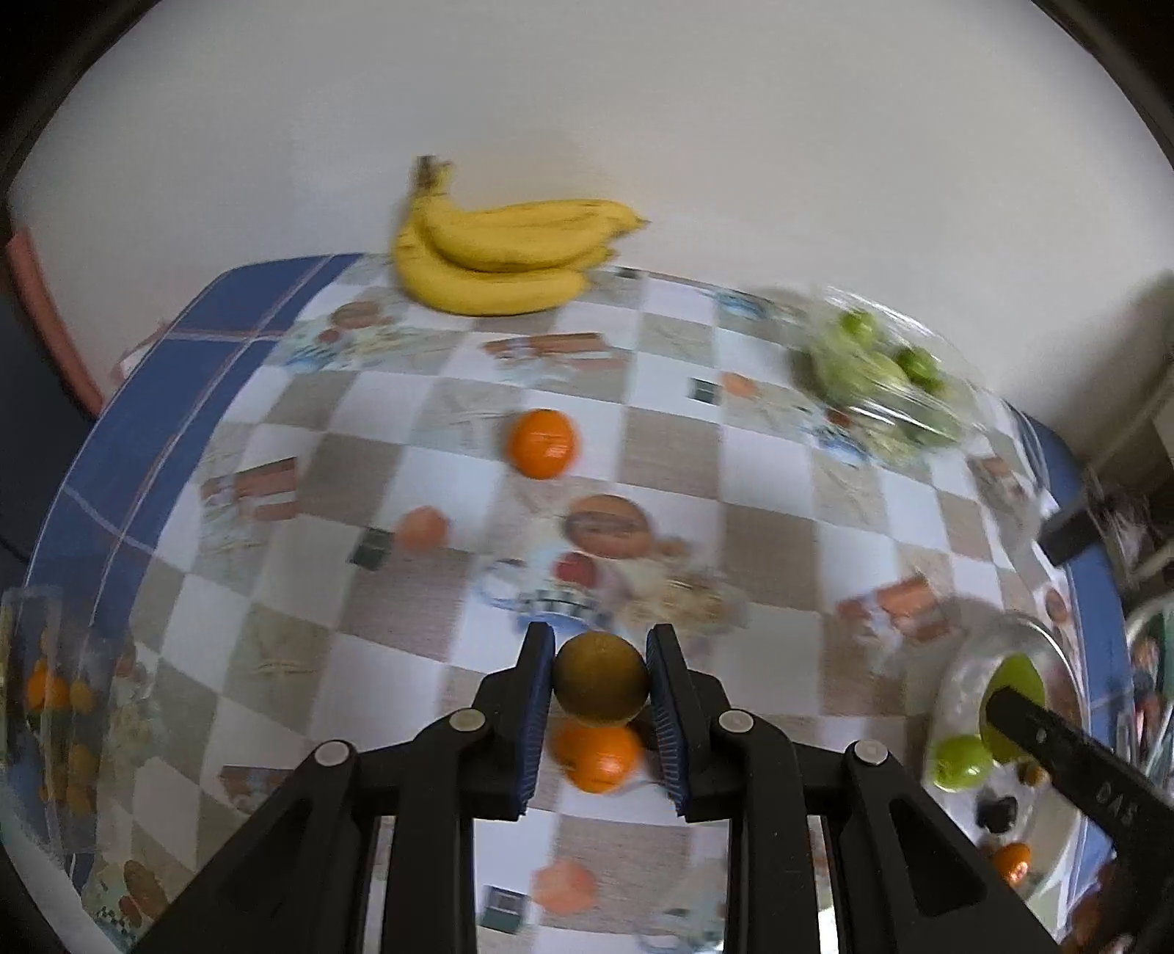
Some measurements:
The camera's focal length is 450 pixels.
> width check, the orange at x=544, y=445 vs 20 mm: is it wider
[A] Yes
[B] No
[A] Yes
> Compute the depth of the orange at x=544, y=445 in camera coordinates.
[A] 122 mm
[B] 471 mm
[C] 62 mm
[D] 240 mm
[D] 240 mm
